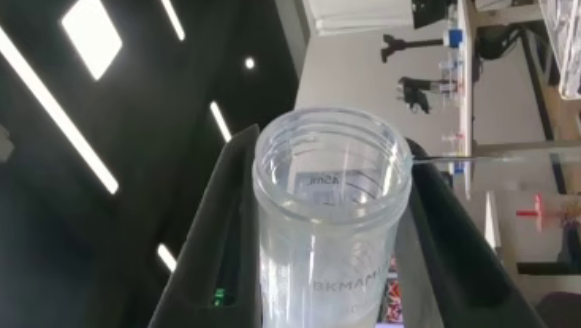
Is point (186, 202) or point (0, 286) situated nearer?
point (0, 286)

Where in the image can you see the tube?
[326, 259]

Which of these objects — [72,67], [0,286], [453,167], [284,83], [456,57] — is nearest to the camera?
[456,57]

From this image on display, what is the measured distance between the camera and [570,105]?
10.846ft

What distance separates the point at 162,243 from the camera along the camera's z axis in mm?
5074

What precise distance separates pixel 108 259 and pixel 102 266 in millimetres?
97

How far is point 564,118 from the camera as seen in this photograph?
11.508 ft

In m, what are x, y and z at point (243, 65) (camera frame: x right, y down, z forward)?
(-0.578, -1.187, 6.192)

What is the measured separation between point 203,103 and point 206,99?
3.40 inches

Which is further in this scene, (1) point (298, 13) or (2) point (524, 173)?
(1) point (298, 13)

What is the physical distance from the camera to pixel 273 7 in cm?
587.5

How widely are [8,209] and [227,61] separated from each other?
3119 mm

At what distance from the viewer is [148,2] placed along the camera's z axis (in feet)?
16.154

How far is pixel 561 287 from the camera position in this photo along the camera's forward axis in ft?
4.687

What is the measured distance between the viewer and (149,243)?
4.906m

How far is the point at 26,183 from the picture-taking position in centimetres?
379.1

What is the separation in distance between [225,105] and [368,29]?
6.304ft

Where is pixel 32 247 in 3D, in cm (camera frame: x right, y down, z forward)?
(-195.5, 63.5, 380.4)
